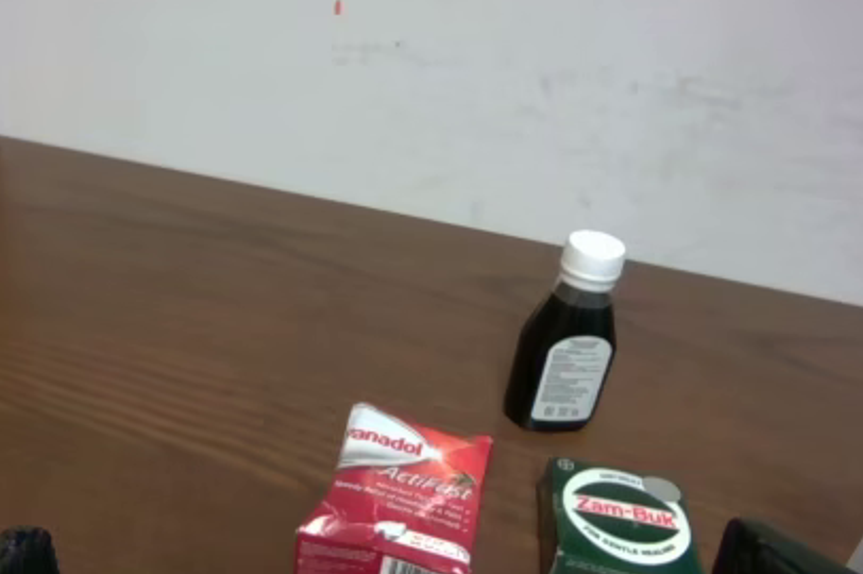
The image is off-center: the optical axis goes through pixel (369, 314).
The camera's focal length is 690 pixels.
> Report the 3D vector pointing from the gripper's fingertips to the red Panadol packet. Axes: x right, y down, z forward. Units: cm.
(0.7, 5.1, 17.2)
